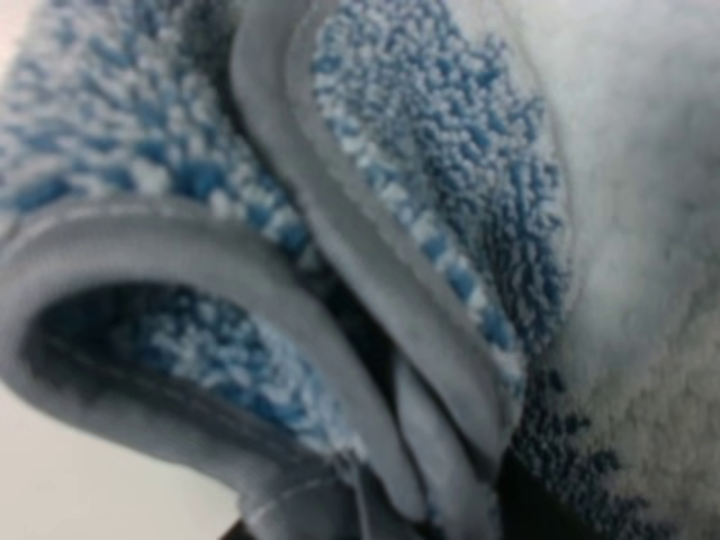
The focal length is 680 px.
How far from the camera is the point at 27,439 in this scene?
16.1 centimetres

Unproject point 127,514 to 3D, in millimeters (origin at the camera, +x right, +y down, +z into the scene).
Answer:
(-56, 60, 166)

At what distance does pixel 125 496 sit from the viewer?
165 millimetres

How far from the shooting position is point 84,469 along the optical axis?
0.537 ft

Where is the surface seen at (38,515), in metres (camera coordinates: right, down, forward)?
(-0.076, 0.060, 0.165)

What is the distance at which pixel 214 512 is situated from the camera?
16.6cm

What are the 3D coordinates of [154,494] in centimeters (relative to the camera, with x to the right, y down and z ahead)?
(-4.9, 5.5, 16.5)

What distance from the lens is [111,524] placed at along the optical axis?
6.54 inches

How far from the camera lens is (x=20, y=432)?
0.161 meters

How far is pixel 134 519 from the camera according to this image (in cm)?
16.6

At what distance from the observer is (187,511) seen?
0.542ft

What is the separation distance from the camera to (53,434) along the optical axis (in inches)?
6.35
